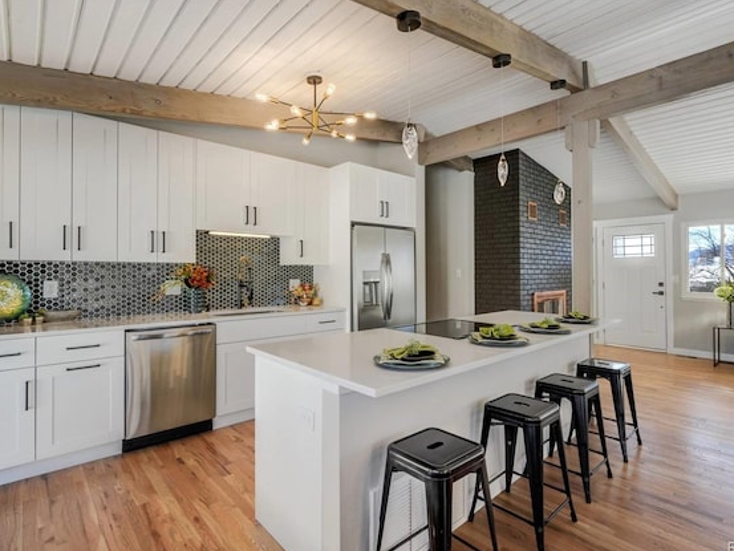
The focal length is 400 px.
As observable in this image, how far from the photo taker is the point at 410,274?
4794mm

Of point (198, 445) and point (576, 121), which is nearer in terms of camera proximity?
point (198, 445)

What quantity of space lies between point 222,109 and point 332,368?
9.73ft

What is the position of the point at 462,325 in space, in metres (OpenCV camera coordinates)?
(0.68, 0.36, 2.83)

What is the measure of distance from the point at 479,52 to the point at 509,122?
1.58m

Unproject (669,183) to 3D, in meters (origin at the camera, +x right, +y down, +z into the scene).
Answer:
(4.39, -1.33, 5.63)

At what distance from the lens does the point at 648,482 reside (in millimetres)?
2430

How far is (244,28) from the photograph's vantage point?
2636 mm

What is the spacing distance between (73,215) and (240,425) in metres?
2.08

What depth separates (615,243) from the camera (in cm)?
668

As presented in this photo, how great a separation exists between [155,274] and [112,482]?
1711 millimetres

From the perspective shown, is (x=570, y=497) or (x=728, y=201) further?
(x=728, y=201)

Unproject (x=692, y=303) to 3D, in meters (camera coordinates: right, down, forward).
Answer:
(4.86, 0.42, 5.78)

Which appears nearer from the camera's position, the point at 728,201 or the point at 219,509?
the point at 219,509

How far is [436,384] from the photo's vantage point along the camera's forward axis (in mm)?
2002

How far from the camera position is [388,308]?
457cm

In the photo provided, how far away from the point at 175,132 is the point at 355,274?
6.95 ft

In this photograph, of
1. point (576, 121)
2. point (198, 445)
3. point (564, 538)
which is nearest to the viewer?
point (564, 538)

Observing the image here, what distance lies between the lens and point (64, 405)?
9.11 ft

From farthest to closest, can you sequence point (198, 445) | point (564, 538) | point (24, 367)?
point (198, 445) → point (24, 367) → point (564, 538)

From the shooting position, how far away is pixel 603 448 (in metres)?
2.52

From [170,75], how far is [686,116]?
4969mm

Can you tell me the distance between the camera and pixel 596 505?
222cm
